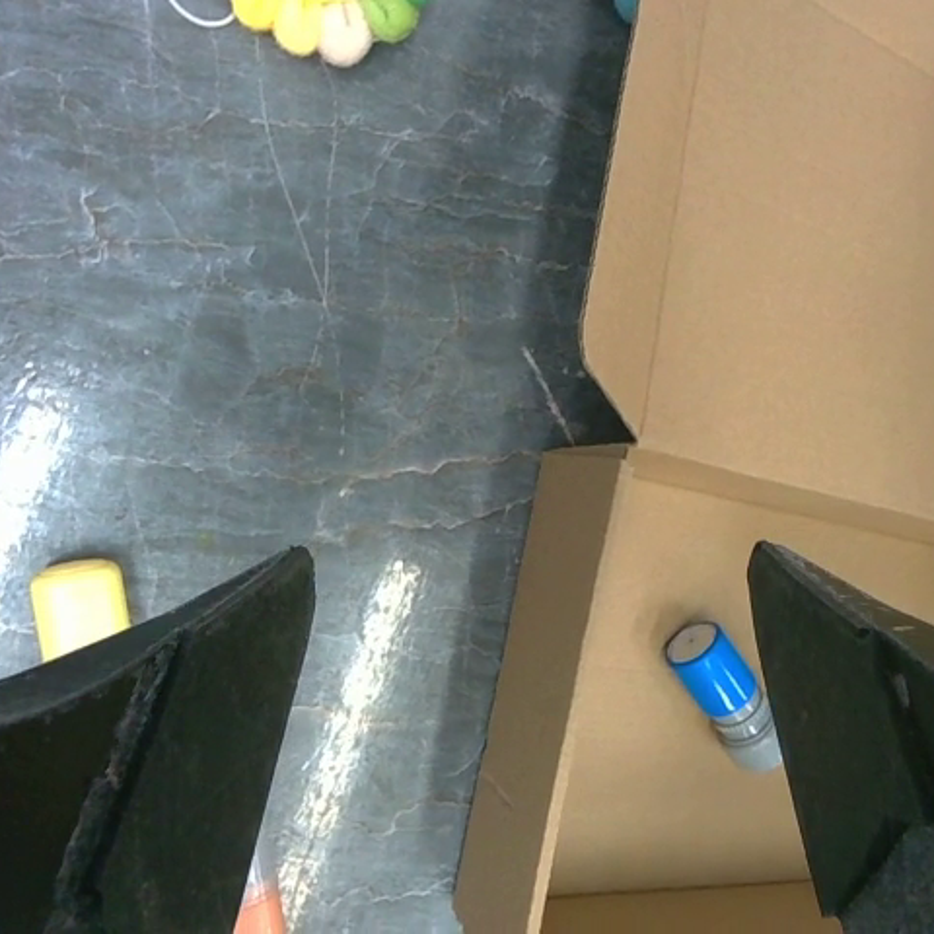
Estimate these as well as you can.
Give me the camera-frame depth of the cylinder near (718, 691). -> approximately 0.311 m
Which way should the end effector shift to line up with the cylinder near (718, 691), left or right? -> right
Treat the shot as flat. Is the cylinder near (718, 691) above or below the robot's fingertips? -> below
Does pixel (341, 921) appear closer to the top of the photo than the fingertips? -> no
